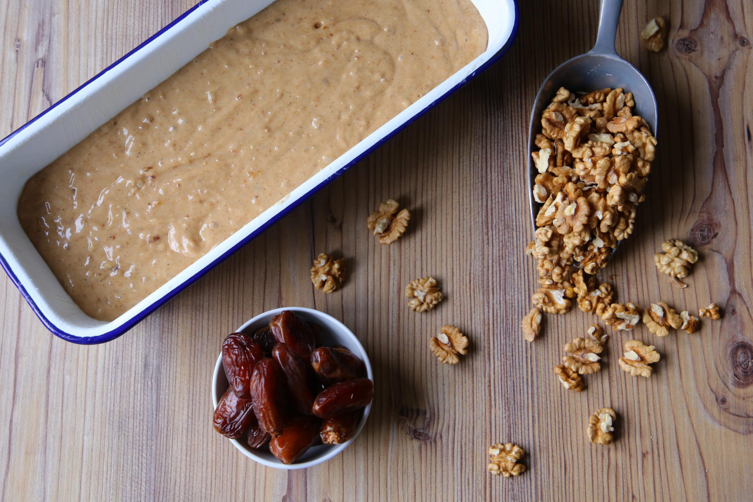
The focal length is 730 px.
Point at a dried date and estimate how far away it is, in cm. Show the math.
Pixel: (294, 377)
Edge pixels: (279, 343), (310, 414)
Apparent size = √((310 - 279)² + (414 - 343)²) = 77 px
True size ≈ 4.6 cm
Distance from the camera = focal length · true size / apparent size = 730 · 4.6 / 77 = 43.6 cm
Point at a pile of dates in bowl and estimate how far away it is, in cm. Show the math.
Pixel: (292, 388)
Edge pixels: (230, 438), (355, 338)
Apparent size = √((355 - 230)² + (438 - 338)²) = 160 px
True size ≈ 9.6 cm
Distance from the camera = focal length · true size / apparent size = 730 · 9.6 / 160 = 43.8 cm
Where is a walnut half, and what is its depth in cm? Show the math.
Pixel: (389, 221)
Edge pixels: (379, 241), (397, 204)
Apparent size = √((397 - 379)² + (241 - 204)²) = 41 px
True size ≈ 2.8 cm
Distance from the camera = focal length · true size / apparent size = 730 · 2.8 / 41 = 49.9 cm
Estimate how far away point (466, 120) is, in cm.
49.9
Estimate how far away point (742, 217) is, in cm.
49.3
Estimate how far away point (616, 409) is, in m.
0.489
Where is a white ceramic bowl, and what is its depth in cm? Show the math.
Pixel: (327, 338)
Edge pixels: (275, 466), (317, 310)
Apparent size = √((317 - 275)² + (466 - 310)²) = 162 px
True size ≈ 10.2 cm
Distance from the camera = focal length · true size / apparent size = 730 · 10.2 / 162 = 46.0 cm
